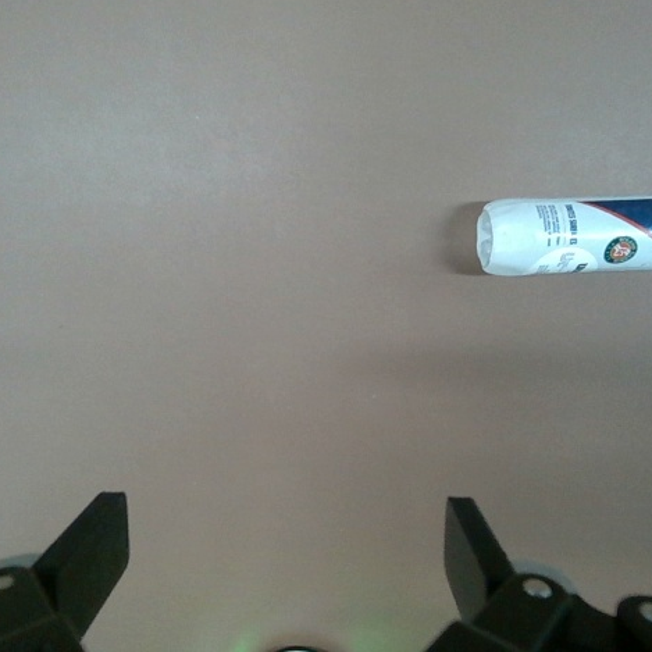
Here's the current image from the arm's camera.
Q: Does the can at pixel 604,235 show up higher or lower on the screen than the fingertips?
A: In the picture, the can at pixel 604,235 appears higher than the fingertips.
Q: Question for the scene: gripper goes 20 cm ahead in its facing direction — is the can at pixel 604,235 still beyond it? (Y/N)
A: Y
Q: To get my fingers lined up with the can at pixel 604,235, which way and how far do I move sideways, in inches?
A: Close to 10.6 in to the right.
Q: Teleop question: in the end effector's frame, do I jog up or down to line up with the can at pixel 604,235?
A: Move the gripper up.
